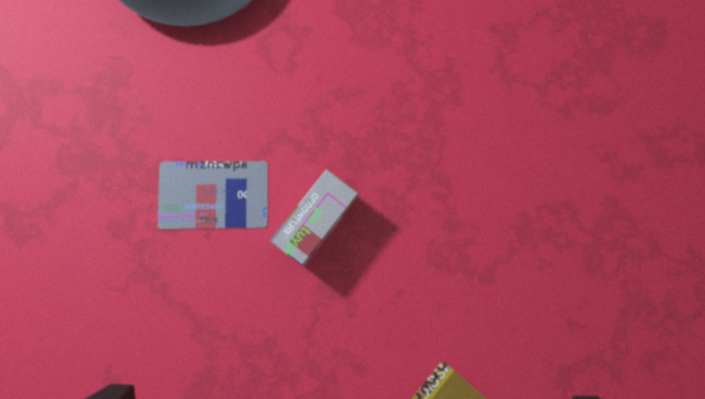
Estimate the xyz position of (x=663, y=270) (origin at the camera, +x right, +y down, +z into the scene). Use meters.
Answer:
(0.253, 0.058, 0.424)

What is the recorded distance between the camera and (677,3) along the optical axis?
0.460 metres

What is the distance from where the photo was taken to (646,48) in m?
0.453

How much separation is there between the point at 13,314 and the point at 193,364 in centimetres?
14.3

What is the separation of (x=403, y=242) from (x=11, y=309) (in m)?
0.307

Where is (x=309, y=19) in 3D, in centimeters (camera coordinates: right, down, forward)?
(-3.7, -15.3, 44.3)

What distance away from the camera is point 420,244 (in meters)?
0.419

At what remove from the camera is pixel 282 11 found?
1.454ft

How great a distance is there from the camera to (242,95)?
43.1 centimetres

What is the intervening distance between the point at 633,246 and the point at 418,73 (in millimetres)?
226

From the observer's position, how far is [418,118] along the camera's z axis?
0.434 m

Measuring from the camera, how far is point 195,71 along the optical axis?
0.432 m

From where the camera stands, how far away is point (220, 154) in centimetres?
42.3

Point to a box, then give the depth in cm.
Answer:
(314,218), 38.9 cm

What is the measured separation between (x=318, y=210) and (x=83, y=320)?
20.0cm
